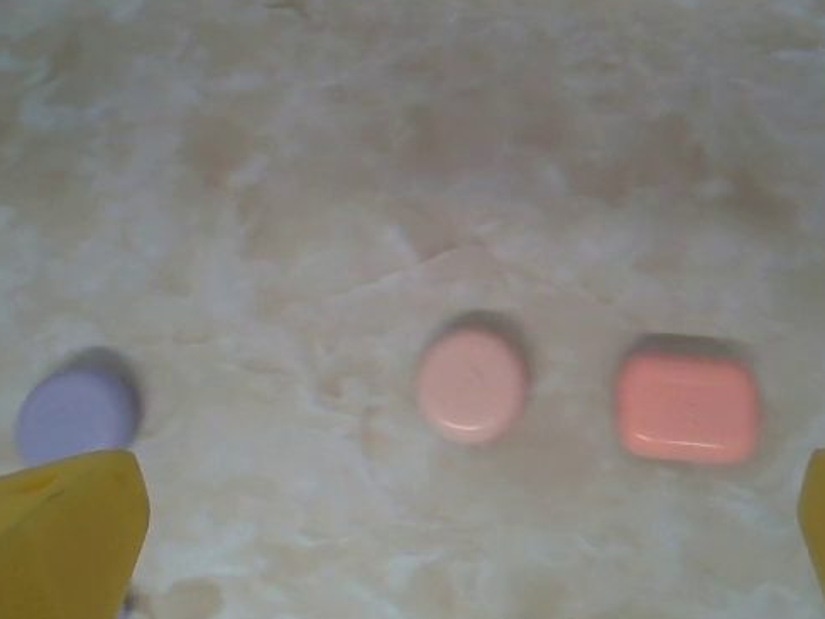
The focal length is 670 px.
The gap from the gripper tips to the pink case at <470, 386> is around 7.6 in.
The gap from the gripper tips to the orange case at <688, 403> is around 8.2 in.
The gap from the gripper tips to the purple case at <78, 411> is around 10.4 in.
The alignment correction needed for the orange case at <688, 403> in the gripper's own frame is 3.6 in to the right and 4.5 in down.
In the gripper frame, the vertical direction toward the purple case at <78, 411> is down.
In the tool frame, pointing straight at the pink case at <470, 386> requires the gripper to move down.
